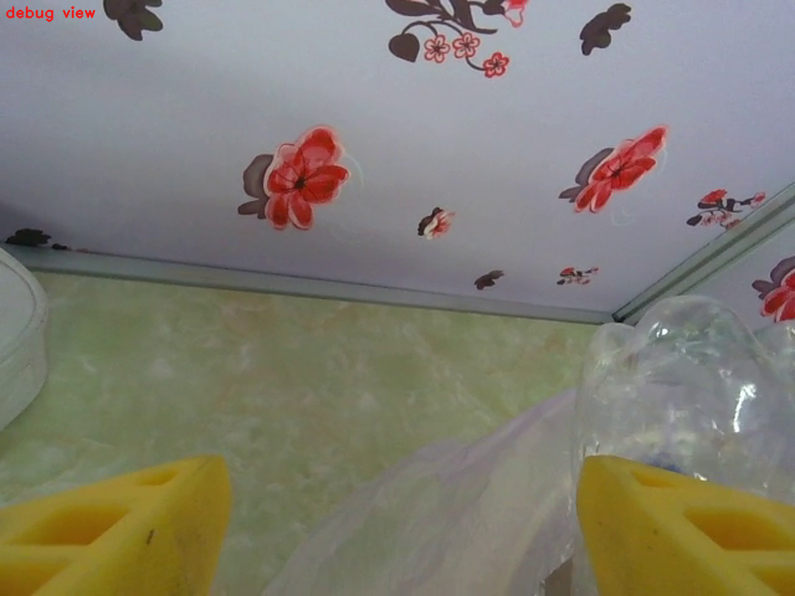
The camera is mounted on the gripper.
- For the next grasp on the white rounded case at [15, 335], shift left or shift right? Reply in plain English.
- Hmm, left.
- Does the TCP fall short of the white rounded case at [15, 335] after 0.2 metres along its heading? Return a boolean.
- False
